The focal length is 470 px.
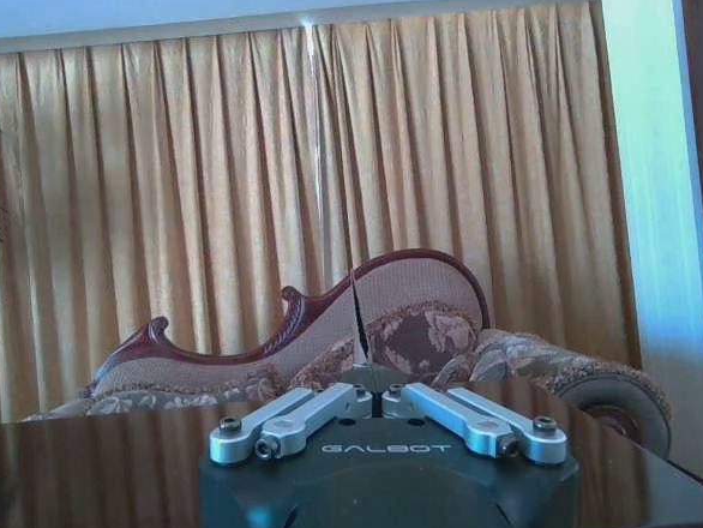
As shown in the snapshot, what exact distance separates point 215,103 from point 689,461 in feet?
8.827

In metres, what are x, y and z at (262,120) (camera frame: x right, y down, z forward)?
(-0.476, -0.765, 2.499)

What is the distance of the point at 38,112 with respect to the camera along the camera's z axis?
2.472 m

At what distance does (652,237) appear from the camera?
192.9cm

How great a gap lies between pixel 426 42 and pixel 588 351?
187.2 cm

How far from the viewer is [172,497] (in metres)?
0.451

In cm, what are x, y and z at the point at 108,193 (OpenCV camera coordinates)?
(-129.5, -37.5, 247.7)

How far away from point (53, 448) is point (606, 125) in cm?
276.7

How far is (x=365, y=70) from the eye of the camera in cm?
254.3

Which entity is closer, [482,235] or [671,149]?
[671,149]

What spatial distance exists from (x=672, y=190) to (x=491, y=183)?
89.6 centimetres

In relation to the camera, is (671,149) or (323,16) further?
(323,16)

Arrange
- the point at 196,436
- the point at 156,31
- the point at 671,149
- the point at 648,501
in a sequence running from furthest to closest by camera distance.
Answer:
the point at 156,31 → the point at 671,149 → the point at 196,436 → the point at 648,501

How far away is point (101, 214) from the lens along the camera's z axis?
247.3 centimetres

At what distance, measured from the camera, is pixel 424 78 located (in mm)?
2555

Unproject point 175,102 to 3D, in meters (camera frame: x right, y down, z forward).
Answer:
(-0.939, -0.864, 2.495)

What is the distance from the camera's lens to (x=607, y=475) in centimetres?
42.6

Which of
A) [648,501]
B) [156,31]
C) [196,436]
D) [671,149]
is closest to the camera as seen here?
[648,501]

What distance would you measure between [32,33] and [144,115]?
58.3cm

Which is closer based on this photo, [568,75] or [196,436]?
[196,436]

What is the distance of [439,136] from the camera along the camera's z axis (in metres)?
2.547

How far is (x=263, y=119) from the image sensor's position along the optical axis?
2498mm

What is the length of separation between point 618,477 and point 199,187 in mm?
2387
